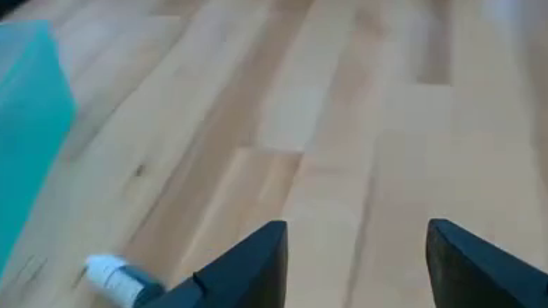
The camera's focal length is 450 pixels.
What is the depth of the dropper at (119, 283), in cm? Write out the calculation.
Physical size ≈ 1.7 cm
Edge pixels: (108, 298), (132, 266)
Apparent size = √((132 - 108)² + (298 - 266)²) = 40 px
Distance = focal length × physical size / apparent size = 450 × 1.7 / 40 = 19.1 cm
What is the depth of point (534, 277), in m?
0.074
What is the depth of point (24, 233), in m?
0.261
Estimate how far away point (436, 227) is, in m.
0.103
